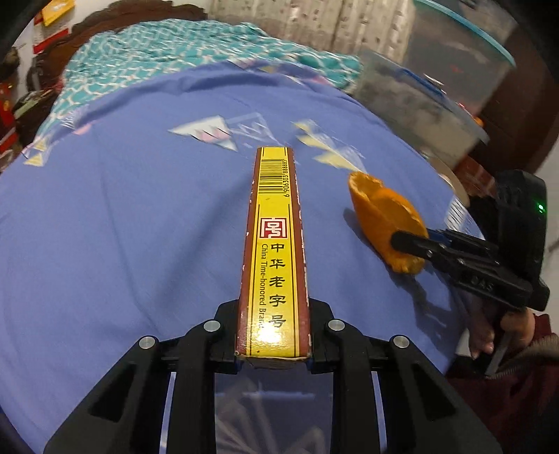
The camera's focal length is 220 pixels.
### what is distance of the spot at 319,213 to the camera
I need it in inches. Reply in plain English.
Measured from the camera, the spot at 319,213 is 8.2 in away.

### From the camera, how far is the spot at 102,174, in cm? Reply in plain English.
The camera is separated from the spot at 102,174 by 18.2 cm.

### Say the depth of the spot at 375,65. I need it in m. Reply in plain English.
Seen from the camera, the spot at 375,65 lies at a depth of 0.439 m.

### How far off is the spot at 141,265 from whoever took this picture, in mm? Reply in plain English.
The spot at 141,265 is at a depth of 138 mm.

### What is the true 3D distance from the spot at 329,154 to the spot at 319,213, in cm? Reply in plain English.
The spot at 319,213 lies at a distance from the spot at 329,154 of about 11.9 cm.

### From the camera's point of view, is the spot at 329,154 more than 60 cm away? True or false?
false

